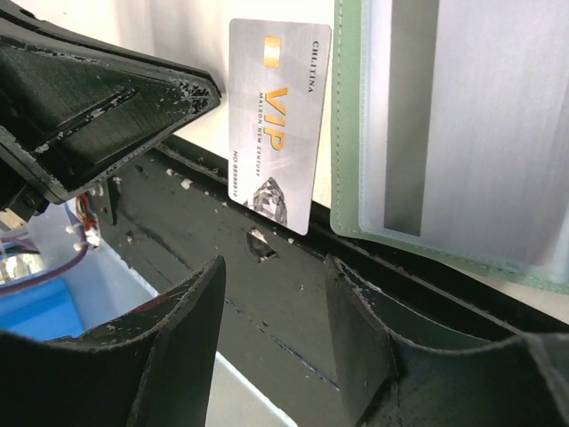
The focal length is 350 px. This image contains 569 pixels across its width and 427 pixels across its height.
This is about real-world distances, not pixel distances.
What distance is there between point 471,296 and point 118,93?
0.157 m

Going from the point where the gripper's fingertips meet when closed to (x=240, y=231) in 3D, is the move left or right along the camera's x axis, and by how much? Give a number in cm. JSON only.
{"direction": "left", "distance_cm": 2.0}

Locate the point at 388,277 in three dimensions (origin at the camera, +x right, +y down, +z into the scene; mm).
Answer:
(41, 24, 135)

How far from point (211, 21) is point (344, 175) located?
0.096 meters

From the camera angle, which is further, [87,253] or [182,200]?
[87,253]

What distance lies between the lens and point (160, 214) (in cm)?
24.4

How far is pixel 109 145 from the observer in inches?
6.13

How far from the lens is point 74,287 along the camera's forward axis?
494 millimetres

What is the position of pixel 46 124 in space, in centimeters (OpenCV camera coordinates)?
(-9.9, -3.8, 14.4)

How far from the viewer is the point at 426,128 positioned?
0.100 metres

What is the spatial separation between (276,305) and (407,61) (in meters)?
0.131

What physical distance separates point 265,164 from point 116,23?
14.3 centimetres

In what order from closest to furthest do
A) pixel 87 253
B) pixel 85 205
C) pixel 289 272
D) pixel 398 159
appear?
pixel 398 159 → pixel 289 272 → pixel 85 205 → pixel 87 253

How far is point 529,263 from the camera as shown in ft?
0.307

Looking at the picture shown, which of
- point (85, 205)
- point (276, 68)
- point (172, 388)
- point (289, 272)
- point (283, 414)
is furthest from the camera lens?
point (85, 205)

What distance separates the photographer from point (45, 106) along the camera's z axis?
14.0 centimetres

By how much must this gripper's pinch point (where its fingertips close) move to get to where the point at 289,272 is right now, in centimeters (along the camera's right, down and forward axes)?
(0.6, 0.7, 2.2)

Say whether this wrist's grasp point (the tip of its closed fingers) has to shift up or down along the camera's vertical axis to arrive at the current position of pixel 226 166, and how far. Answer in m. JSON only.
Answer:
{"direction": "up", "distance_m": 0.047}

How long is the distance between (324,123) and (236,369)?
0.584 ft

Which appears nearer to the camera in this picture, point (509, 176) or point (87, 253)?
point (509, 176)

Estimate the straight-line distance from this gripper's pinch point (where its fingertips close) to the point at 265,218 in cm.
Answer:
3.2

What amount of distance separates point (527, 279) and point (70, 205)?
1.418 feet

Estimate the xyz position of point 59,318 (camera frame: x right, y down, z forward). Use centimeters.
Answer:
(-32.9, 14.9, 50.3)

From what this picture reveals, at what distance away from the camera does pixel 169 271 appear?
25.6 cm

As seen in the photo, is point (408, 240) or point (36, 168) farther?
point (36, 168)

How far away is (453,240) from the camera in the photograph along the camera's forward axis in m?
0.105

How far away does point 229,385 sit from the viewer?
0.838 feet
